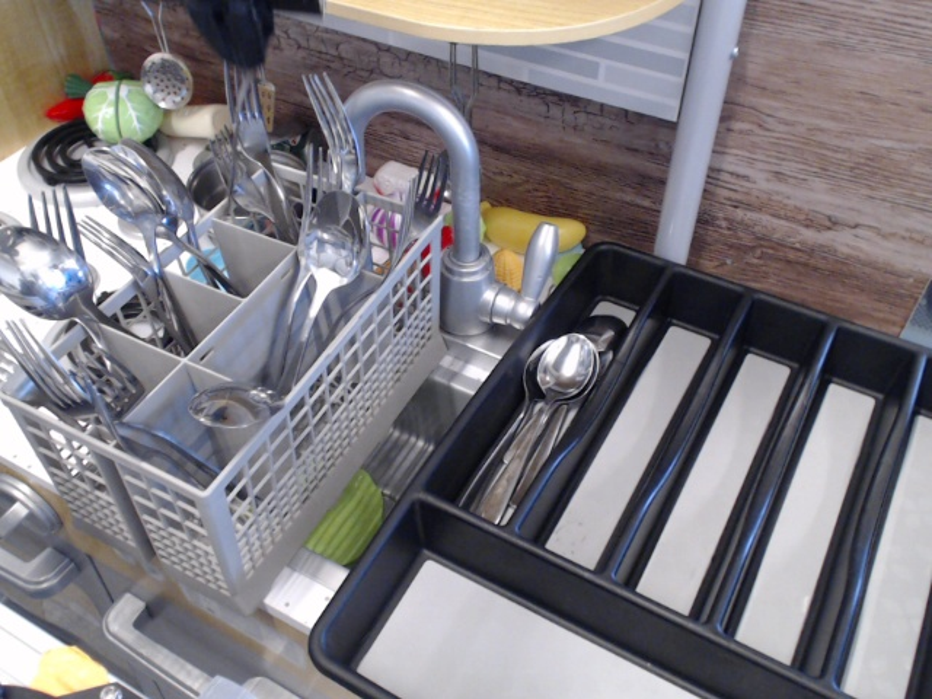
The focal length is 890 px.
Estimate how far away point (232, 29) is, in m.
0.474
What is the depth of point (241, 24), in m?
0.444
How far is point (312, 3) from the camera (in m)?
0.435
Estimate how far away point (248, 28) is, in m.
0.446
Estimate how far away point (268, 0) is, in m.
0.438
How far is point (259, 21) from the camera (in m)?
0.442
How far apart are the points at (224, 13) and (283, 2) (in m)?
0.042
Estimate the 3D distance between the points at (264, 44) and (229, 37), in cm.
2.5
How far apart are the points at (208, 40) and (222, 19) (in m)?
0.013
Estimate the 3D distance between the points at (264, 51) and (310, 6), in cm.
4.4
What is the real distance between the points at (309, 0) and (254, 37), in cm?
3.9
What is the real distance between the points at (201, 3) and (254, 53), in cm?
3.9
